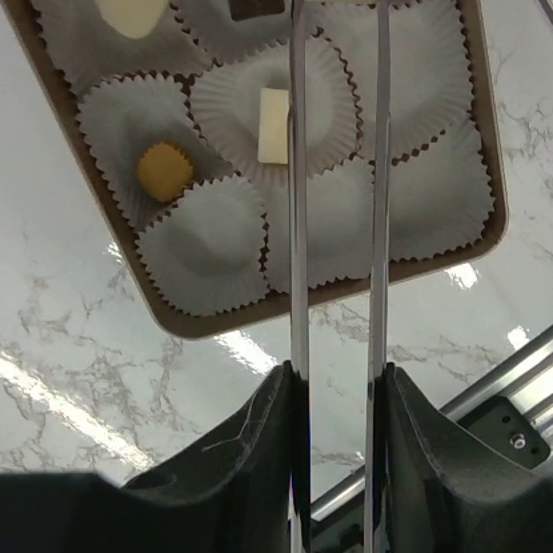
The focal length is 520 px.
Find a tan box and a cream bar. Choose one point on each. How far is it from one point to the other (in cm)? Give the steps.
Tan box: at (488, 131), depth ≈ 25.0 cm
Cream bar: at (275, 123), depth ≈ 26.1 cm
Offset across the image ≈ 10.4 cm
Depth offset = 26.1 - 25.0 = 1.1 cm
Straight-line distance = sqrt(offset across the image^2 + depth offset^2) = sqrt(10.4^2 + 1.1^2) = 10.5 cm
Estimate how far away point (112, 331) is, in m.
0.32
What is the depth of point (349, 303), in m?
0.33
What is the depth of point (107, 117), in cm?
25.0
